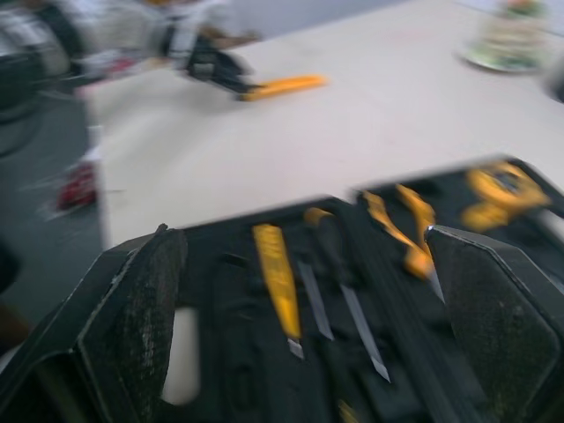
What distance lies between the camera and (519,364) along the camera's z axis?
0.205 feet

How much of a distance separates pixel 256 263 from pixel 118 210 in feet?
0.612

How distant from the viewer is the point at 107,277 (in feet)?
0.211

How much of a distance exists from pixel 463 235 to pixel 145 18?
491 millimetres

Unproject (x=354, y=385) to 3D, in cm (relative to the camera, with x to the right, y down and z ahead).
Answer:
(4.4, 10.8, 21.5)

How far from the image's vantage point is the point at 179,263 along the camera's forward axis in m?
0.098

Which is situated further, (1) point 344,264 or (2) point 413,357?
(1) point 344,264

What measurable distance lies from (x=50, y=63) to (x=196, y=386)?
0.389m

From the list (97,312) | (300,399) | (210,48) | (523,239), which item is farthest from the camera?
(210,48)

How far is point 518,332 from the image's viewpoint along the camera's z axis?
0.062 m

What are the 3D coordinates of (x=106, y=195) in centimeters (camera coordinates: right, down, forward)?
(-20.8, -2.1, 40.2)

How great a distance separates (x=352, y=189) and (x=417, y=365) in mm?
187

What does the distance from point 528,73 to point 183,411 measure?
598mm

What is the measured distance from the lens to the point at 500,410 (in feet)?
0.224

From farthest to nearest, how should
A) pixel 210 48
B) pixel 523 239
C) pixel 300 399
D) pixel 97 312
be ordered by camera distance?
pixel 210 48, pixel 523 239, pixel 300 399, pixel 97 312

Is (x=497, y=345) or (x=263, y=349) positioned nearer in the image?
(x=497, y=345)

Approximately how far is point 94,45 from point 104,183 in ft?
0.568

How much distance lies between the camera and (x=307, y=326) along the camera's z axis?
0.249 m

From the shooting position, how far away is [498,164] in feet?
1.091

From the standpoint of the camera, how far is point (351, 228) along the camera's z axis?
29.9 cm

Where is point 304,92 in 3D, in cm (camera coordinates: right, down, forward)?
(3.1, -18.3, 52.6)

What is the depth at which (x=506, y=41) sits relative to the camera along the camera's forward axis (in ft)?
1.663
